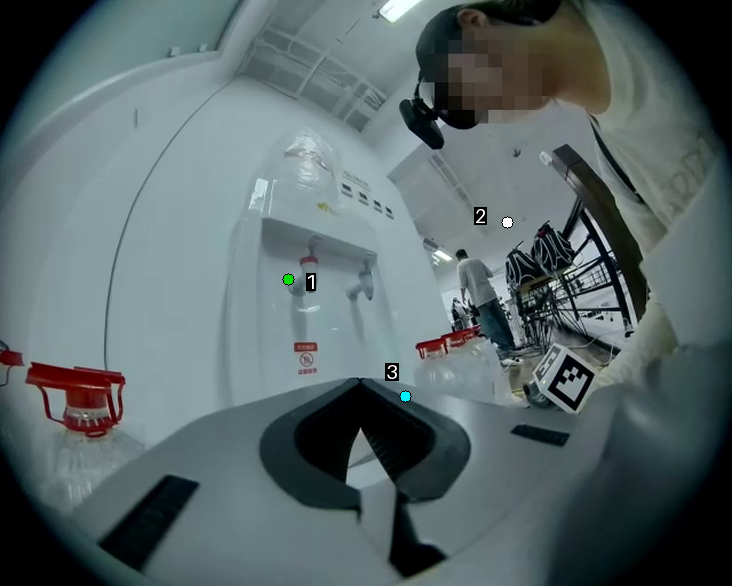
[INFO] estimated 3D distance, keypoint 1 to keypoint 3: 23.1 cm.
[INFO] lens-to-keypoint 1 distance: 24.9 cm.
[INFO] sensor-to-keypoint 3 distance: 7.6 cm.
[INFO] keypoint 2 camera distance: 476.4 cm.
